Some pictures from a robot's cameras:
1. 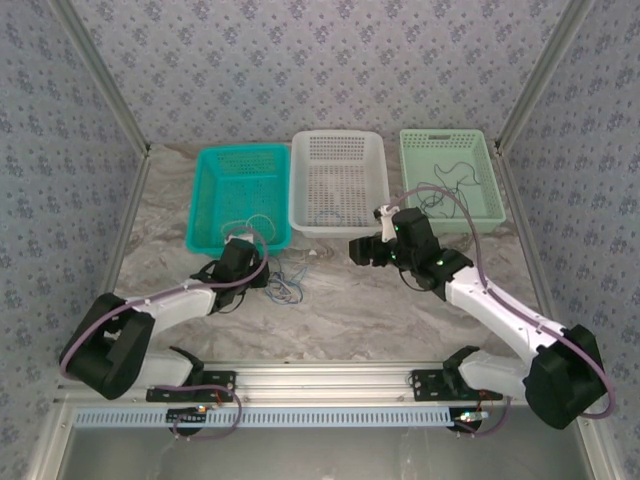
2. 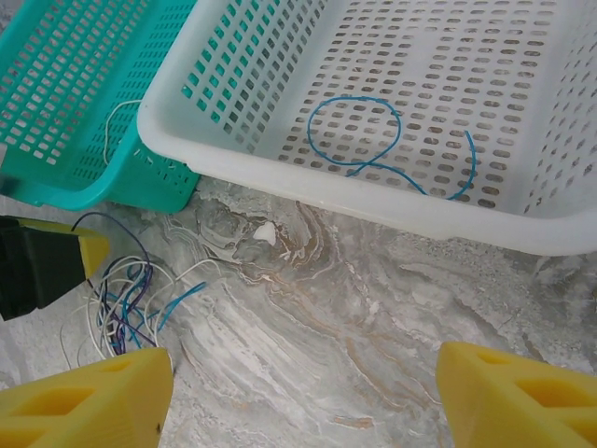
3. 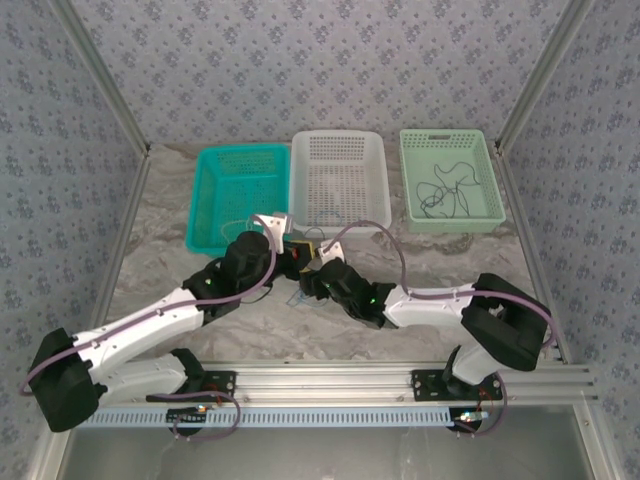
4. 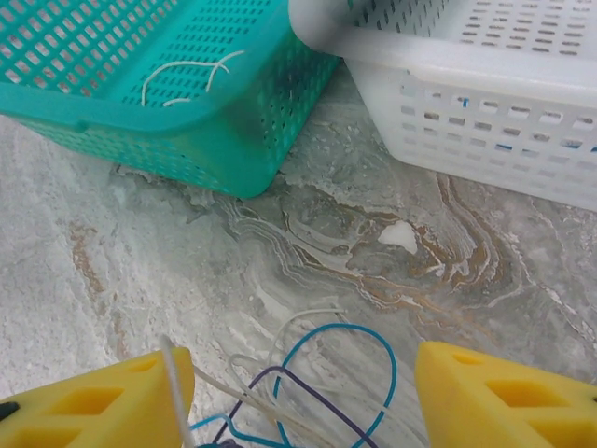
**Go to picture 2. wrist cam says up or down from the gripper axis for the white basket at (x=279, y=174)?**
up

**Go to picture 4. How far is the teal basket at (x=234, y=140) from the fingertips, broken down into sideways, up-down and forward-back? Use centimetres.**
left 3.1 centimetres / up 3.5 centimetres / forward 9.9 centimetres

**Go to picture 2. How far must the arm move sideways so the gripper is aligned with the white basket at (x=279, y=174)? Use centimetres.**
left 1.1 centimetres

